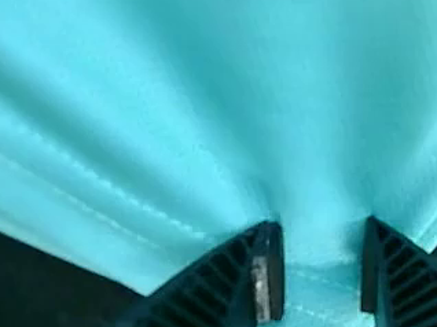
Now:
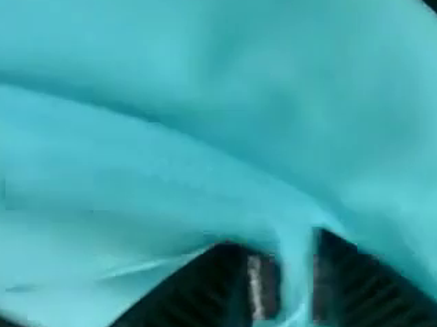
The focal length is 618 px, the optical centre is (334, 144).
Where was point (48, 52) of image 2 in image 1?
out of view
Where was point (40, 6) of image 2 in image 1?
out of view
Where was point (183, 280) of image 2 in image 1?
on the gripper
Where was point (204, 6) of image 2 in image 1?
out of view
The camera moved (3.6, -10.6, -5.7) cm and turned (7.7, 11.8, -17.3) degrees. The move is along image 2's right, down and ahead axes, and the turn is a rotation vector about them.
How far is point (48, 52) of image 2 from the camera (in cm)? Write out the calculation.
In image 1: out of view, so can't triangulate
Depth ≈ 12.7 cm
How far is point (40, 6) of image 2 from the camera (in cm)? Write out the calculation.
In image 1: out of view, so can't triangulate
Depth ≈ 12.6 cm
